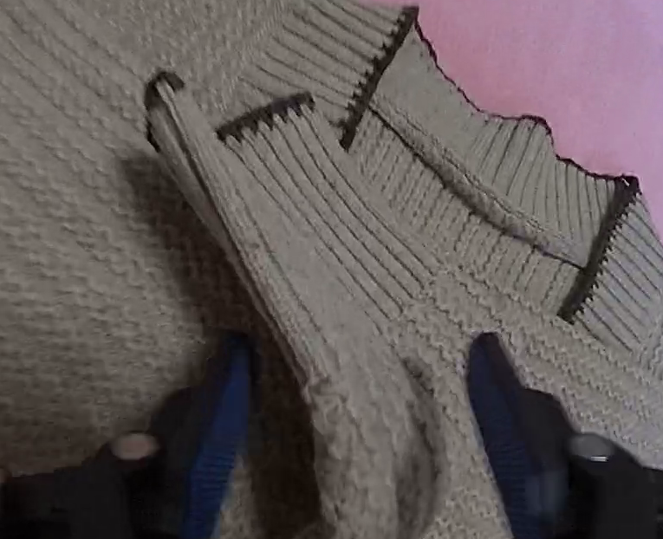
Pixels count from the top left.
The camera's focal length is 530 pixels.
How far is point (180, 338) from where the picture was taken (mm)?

148 mm.

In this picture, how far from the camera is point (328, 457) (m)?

0.110 m.

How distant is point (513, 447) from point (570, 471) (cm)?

1.2 cm.

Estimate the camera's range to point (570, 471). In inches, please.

3.0 in.

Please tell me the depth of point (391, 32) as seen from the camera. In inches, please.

8.1 in.

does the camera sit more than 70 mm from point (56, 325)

Yes.

